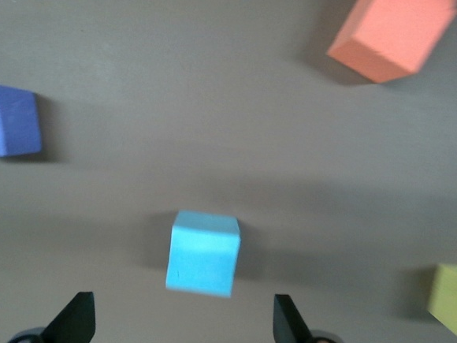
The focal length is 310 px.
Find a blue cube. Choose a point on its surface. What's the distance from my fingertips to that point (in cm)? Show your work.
Where the fingertips would meet: pixel (186, 300), depth: about 16.4 cm
Blue cube: pixel (206, 239), depth: about 27.8 cm
Ahead = object depth - fingertip depth = 27.8 - 16.4 = 11.4 cm
Right of the fingertips: about 1.0 cm
Down from the fingertips: about -1.5 cm
Distance = sqrt(ahead^2 + right^2 + down^2) = sqrt(11.4^2 + 1.0^2 + (-1.5)^2) = 11.5 cm
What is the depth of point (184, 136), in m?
0.32
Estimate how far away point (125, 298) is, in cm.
35.5
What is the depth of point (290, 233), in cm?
33.4
